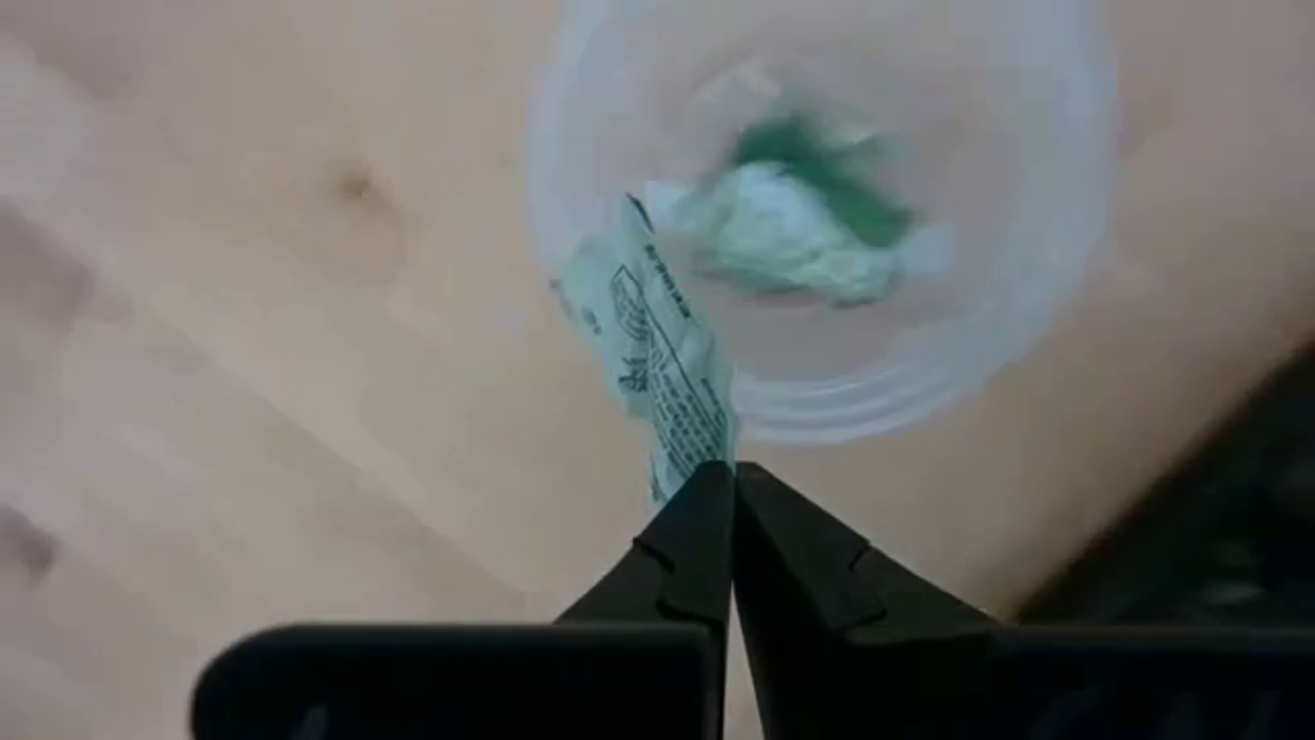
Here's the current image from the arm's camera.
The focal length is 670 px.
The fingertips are 7.9 cm off the work surface.
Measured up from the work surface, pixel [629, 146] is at 0.0 cm.
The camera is 18.3 cm above the work surface.
